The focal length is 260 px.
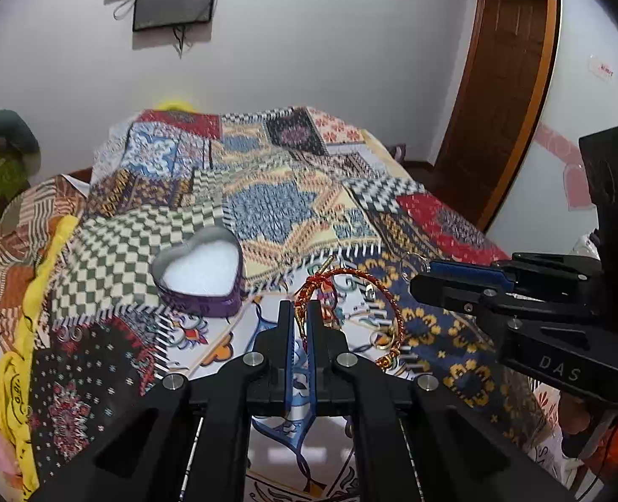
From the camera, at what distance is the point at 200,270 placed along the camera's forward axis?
245 millimetres

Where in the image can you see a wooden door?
(507, 94)

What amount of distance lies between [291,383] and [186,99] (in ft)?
4.78

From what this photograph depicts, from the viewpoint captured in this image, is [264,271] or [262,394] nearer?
[262,394]

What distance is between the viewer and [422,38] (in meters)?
1.24

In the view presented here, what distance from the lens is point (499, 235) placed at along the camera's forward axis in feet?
3.53

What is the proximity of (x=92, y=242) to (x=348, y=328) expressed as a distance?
0.33 meters

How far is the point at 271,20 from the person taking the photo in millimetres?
939

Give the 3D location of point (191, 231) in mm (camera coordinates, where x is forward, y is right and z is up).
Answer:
(304, -148, 24)

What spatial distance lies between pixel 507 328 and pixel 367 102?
1790 millimetres

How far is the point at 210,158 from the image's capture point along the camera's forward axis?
534mm

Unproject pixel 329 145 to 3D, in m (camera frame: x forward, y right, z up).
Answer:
(0.681, 0.060, 0.293)

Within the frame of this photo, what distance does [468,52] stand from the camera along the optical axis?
130.2 cm

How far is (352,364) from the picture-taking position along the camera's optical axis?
0.08m

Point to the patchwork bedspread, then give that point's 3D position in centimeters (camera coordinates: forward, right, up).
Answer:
(284, 208), at (34.4, -3.2, 5.7)

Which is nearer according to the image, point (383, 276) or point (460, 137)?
point (383, 276)

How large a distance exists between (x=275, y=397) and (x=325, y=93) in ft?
5.40

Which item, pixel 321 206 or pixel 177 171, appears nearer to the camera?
pixel 321 206

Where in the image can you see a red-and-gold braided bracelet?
(385, 304)

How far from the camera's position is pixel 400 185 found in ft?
1.45

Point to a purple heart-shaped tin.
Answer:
(199, 278)
